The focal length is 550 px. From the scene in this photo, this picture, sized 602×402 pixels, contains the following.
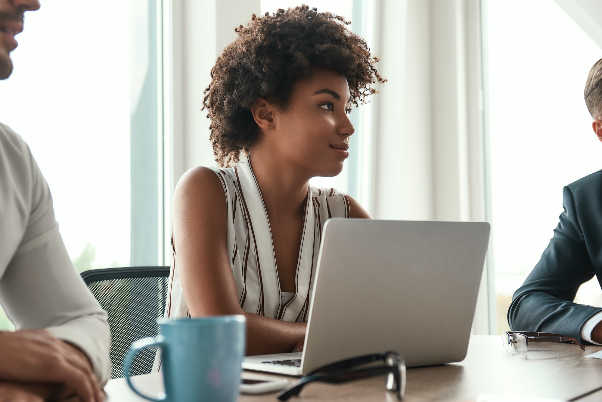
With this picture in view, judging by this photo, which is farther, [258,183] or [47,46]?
[47,46]

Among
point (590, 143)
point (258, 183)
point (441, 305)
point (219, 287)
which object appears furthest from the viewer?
point (590, 143)

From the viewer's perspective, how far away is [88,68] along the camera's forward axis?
6.77 feet

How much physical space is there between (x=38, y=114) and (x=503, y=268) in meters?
2.70

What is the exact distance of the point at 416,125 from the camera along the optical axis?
3.31 metres

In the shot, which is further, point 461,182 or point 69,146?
point 461,182

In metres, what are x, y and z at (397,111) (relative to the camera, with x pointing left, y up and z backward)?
(-0.57, 0.52, -3.24)

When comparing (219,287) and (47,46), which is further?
(47,46)

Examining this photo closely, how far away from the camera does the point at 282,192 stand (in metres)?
1.64

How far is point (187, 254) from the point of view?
134 cm

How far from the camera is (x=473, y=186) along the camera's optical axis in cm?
344

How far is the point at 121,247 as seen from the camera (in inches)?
84.9

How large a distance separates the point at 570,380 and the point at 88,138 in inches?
70.3

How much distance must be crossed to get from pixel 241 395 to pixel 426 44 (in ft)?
10.1

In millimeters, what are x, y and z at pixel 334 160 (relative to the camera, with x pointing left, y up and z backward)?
(-96, 118, -1593)

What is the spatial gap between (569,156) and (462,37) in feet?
3.20

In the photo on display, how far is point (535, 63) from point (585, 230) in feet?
6.65

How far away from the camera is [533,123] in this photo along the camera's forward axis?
10.9ft

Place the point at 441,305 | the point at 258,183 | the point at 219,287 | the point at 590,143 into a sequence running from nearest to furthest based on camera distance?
the point at 441,305, the point at 219,287, the point at 258,183, the point at 590,143

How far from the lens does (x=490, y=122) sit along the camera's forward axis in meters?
3.48

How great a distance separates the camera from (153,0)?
7.52ft

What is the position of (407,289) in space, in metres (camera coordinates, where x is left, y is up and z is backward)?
(-0.17, -0.14, -0.90)

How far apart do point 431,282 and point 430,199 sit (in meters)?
2.59
